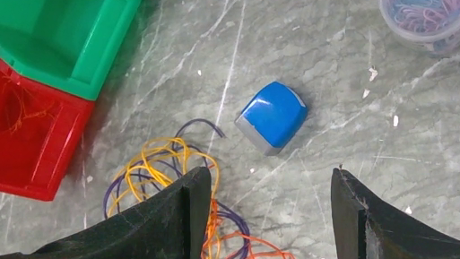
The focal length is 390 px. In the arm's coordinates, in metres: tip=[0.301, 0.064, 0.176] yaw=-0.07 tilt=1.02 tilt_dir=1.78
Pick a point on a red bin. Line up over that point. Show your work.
Red bin: pixel (10, 143)
Spot straight below the gripper: (366, 170)
Offset right in the image ≈ -0.410 m
Offset up in the image ≈ 0.027 m
Image right, in the arm's axes = (cos(yaw), sin(yaw)) = (cos(-0.07), sin(-0.07)) = (0.998, -0.070)
Image up, in the arm's axes = (-sin(yaw), cos(yaw)) = (0.070, 0.998)
Move = offset right * image right + offset up * image up = -0.410 * (0.998, -0.070) + 0.027 * (0.070, 0.998) = (-0.407, 0.056) m
Target = tip + move = (0.301, 0.064) + (-0.407, 0.056) = (-0.106, 0.120) m
Distance to move = sqrt((-0.407)^2 + 0.056^2) = 0.411 m
Lined up before the move (within 0.02 m)? 0.411 >= 0.02, so no
